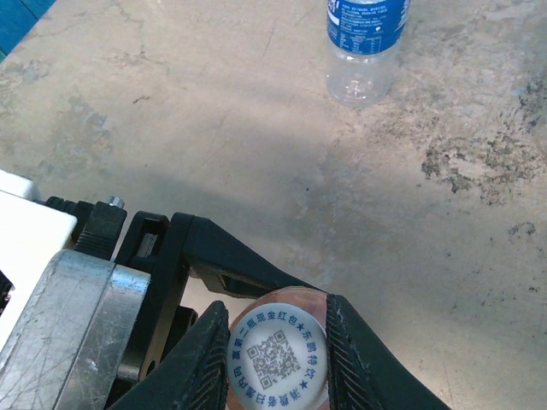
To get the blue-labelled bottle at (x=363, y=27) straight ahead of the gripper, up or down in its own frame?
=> up
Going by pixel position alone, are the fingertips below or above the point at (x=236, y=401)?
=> above
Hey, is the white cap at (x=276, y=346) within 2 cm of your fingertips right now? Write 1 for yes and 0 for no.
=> 1
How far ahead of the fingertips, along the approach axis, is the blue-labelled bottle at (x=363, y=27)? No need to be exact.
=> 22 cm
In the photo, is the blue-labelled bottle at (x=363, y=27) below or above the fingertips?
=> above
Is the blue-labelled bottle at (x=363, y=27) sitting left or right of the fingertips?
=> right
